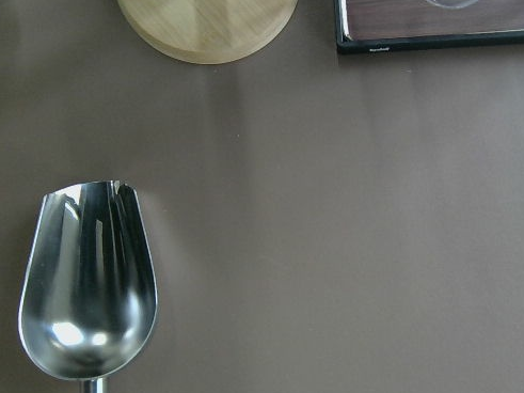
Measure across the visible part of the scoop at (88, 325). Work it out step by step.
Actual span: about 9.4 cm
Endpoints: (19, 312), (149, 338)
Apparent span = sqrt((149 - 19)^2 + (338 - 312)^2) = 133 px
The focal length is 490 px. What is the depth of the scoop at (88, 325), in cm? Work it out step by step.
Depth = focal length * actual span / apparent span = 490 * 9.4 / 133 = 34.6 cm
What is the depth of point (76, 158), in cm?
39.0
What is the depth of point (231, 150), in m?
0.392
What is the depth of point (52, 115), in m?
0.392
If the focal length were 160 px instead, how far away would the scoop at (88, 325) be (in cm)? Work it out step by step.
Depth = focal length * actual span / apparent span = 160 * 9.4 / 133 = 11.3 cm
